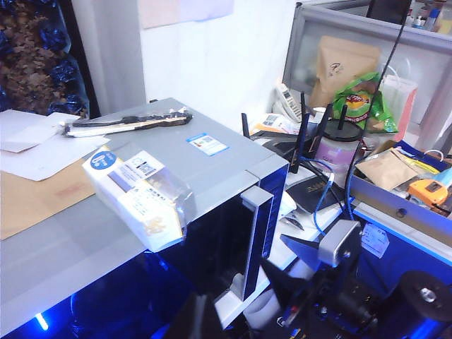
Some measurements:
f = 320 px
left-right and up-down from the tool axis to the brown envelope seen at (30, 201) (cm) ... left 24.2, then down 14.8
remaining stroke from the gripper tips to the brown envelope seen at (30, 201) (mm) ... 263
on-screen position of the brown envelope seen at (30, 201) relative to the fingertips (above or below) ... above
